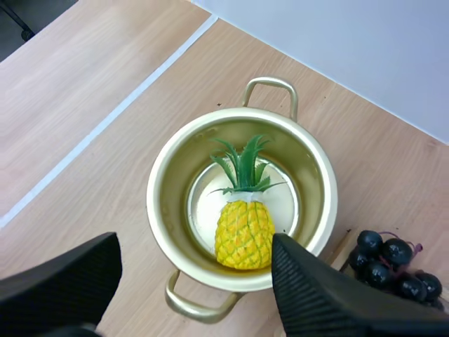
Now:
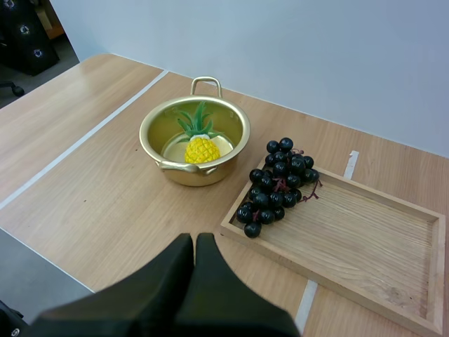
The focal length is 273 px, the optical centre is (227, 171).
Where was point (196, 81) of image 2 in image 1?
[253, 82]
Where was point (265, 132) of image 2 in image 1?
[357, 169]
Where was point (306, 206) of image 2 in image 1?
out of view
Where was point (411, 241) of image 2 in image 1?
out of view
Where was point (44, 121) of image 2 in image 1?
[42, 99]
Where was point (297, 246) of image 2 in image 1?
out of view
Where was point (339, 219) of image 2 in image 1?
out of view
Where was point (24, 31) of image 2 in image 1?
out of view
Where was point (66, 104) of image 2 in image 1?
[71, 70]
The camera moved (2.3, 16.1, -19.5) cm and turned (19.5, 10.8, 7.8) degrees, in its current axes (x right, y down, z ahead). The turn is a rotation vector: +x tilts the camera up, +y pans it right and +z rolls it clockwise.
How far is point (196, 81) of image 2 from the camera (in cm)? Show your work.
Match in image 1: (253, 82)
Lens distortion: small
Corrected for the turn = (253, 82) rotated by (-19.5, -10.8, -7.8) degrees = (195, 179)
Parallax in y = 179 - 81 = 98 px
Pixels from centre = 179 - 171 = 8 px
Depth = (focal length * move down - pixels from centre * move ahead) / parallax = (273 * 16.1 - 8 * (-19.5)) / 98 = (4395.3 - (-156)) / 98 = 4551.3 / 98 = 46.4 cm
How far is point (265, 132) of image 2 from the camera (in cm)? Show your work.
Match in image 1: (357, 169)
Lens distortion: small
Corrected for the turn = (357, 169) rotated by (-19.5, -10.8, -7.8) degrees = (307, 248)
Parallax in y = 248 - 132 = 116 px
Pixels from centre = 248 - 171 = 77 px
Depth = (focal length * move down - pixels from centre * move ahead) / parallax = (273 * 16.1 - 77 * (-19.5)) / 116 = (4395.3 - (-1501.5)) / 116 = 5896.8 / 116 = 50.8 cm
